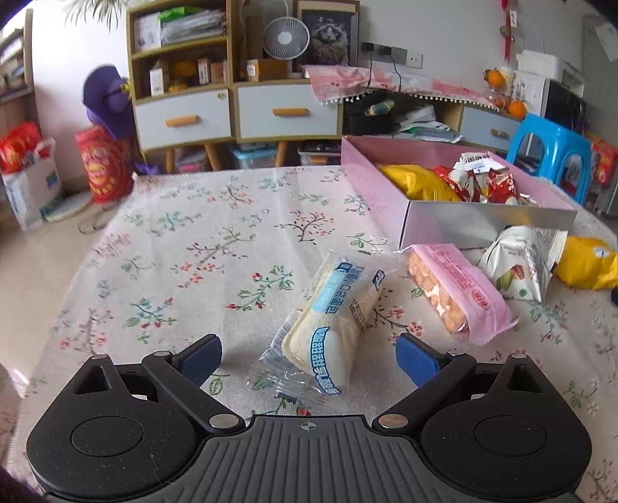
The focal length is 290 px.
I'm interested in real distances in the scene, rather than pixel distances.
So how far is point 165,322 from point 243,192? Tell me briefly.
It comes to 191 millimeters.
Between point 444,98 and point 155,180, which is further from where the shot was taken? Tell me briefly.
That would be point 444,98.
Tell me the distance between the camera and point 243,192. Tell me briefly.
About 318 millimeters.
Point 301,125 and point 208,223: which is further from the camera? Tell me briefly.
Farther: point 301,125
